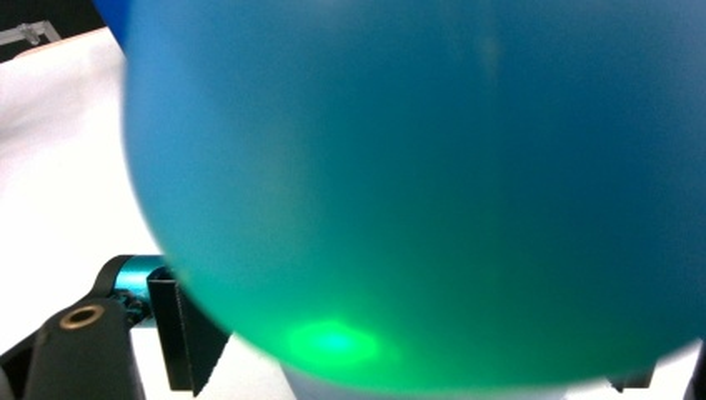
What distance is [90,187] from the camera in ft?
0.869

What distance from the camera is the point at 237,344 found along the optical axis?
0.568 feet

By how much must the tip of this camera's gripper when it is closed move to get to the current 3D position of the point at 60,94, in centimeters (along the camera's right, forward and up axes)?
(-31.3, 26.3, 12.0)

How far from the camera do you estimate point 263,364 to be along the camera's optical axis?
0.166 meters

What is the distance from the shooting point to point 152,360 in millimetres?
171

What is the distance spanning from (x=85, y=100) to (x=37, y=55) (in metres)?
0.180

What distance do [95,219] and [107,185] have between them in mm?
34

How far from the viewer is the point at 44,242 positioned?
231 millimetres

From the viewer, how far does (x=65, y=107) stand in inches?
13.97

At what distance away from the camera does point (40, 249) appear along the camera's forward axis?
0.743 ft

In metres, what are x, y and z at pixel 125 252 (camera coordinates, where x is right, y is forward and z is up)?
(-0.137, 0.219, -0.031)

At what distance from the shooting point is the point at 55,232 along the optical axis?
0.773ft

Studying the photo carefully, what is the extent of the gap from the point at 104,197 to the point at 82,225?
26 mm

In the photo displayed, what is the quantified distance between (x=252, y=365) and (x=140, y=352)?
0.057 meters

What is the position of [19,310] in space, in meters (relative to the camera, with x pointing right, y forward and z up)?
(-0.182, 0.197, -0.060)

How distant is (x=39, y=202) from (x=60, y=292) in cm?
9.6

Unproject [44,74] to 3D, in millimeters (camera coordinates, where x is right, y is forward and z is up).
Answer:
(-355, 414, 146)

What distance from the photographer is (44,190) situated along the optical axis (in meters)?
0.267
